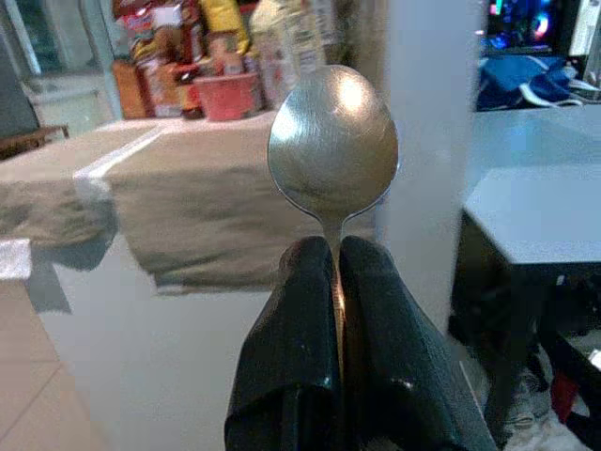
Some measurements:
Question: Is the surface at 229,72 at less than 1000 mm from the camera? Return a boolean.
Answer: true

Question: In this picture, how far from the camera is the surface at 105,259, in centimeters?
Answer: 55.9 cm

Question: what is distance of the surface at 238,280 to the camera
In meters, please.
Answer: 0.531 m

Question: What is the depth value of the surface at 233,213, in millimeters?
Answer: 484 mm

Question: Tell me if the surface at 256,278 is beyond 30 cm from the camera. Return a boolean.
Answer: true

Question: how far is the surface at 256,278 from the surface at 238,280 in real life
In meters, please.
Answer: 0.026 m

